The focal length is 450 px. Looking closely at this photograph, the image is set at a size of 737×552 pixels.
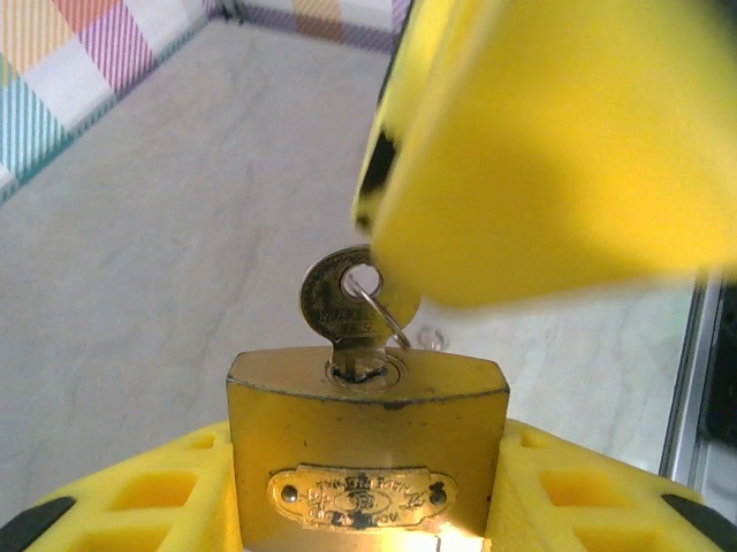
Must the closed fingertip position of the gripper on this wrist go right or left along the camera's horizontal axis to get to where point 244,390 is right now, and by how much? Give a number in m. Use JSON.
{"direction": "left", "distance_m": 0.020}

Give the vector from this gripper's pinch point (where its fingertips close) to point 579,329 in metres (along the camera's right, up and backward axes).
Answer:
(0.182, -0.008, -0.284)

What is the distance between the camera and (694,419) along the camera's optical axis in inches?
13.02

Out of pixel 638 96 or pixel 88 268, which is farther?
pixel 88 268

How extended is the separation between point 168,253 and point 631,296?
44.0 centimetres

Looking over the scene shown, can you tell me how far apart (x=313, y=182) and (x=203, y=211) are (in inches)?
4.88

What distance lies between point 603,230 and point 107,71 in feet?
2.435

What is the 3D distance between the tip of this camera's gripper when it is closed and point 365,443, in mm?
24

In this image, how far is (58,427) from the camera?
37.5cm

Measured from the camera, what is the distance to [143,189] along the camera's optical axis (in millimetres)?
517

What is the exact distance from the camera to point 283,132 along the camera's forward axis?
54.5 centimetres

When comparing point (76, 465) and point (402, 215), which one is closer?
point (402, 215)

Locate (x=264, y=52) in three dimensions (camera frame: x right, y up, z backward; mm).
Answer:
(-140, 322, -642)

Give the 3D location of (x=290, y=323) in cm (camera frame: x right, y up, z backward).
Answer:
(-6.4, -4.1, -40.6)

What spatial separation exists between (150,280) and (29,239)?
169 mm

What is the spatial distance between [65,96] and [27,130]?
6.6 centimetres

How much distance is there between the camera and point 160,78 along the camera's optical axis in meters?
0.634

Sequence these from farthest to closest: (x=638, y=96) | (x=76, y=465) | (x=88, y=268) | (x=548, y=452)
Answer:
(x=88, y=268), (x=76, y=465), (x=548, y=452), (x=638, y=96)

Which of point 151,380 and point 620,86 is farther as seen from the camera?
point 151,380

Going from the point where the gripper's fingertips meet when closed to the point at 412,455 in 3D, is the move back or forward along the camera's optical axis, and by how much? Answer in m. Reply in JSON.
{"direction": "back", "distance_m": 0.021}

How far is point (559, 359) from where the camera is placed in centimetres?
36.5

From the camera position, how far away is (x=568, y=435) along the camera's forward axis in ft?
1.095

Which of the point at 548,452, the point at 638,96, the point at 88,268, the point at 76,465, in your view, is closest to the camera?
the point at 638,96

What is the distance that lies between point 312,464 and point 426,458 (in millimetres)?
18

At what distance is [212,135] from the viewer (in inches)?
21.88

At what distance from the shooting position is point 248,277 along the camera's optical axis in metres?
0.437

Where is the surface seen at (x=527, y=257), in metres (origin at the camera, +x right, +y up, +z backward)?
(0.016, 0.002, -0.044)
